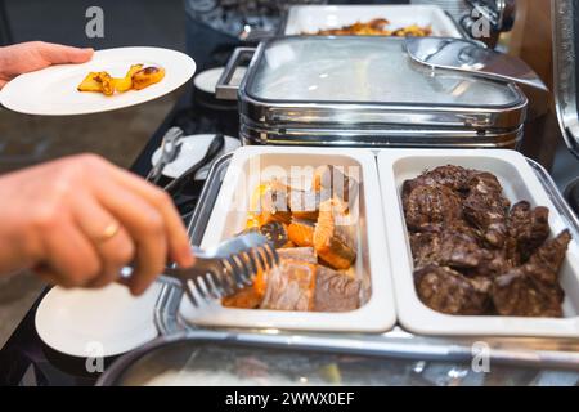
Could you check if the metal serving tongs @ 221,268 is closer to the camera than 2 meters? Yep.
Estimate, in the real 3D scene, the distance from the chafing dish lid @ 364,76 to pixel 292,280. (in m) 0.58
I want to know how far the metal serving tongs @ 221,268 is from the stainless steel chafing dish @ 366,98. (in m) 0.55
